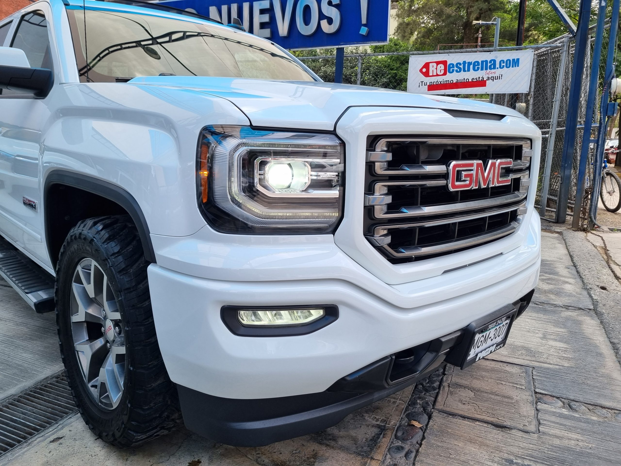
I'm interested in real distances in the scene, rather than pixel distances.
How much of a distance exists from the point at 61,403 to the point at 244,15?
24.5 ft

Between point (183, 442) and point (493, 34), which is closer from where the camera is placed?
point (183, 442)

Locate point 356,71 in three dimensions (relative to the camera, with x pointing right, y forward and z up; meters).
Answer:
(1.79, 19.11, 6.29)

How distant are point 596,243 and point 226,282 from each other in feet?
19.3

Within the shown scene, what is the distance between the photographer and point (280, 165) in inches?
59.6

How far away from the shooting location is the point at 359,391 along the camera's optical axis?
5.37ft

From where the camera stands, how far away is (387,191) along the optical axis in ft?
5.31

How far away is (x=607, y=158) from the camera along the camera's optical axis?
12.6 m

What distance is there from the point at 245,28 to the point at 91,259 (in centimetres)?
757

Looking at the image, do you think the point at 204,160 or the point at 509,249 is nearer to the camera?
the point at 204,160

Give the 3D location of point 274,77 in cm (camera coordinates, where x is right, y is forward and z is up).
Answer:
(-22, 302, 96)

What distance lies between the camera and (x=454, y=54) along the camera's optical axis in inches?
310

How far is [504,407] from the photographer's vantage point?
7.93 ft

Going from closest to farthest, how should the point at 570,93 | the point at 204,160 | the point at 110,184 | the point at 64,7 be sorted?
the point at 204,160 < the point at 110,184 < the point at 64,7 < the point at 570,93

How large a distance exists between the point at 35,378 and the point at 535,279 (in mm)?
2589

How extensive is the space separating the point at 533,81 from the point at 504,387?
637 centimetres

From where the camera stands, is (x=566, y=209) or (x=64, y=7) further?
(x=566, y=209)

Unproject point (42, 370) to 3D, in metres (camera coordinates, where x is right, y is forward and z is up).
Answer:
(-1.47, 2.70, -0.75)

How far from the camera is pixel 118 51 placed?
2.47 metres

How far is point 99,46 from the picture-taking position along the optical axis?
2.45 meters

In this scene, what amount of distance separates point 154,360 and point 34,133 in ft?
4.81

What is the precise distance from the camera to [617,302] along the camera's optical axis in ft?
12.9

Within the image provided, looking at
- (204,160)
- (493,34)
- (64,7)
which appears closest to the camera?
(204,160)
